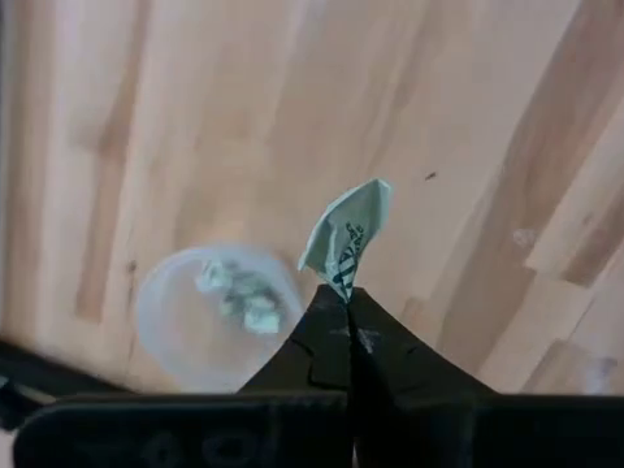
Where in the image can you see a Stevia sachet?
(346, 239)

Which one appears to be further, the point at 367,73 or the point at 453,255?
the point at 453,255

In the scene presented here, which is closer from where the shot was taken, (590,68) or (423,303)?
(590,68)

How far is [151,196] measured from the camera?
11.54 inches

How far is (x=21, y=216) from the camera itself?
0.317m

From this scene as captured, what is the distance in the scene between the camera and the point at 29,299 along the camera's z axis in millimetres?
344

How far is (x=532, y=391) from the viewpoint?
0.973 ft

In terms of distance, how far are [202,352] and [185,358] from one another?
0.016 m

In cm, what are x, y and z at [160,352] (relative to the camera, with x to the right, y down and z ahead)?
(-12.3, 9.7, 33.9)

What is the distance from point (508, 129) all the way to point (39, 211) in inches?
12.93

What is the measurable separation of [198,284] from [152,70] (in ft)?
0.485

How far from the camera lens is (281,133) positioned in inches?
10.36

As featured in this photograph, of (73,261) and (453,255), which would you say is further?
(73,261)

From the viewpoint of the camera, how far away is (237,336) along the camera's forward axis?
32.0 cm

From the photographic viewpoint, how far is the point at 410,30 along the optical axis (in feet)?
0.763

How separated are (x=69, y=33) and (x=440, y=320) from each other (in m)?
0.306

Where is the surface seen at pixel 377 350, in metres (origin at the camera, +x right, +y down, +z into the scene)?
(0.011, 0.020, 0.072)

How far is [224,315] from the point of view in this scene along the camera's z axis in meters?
0.315
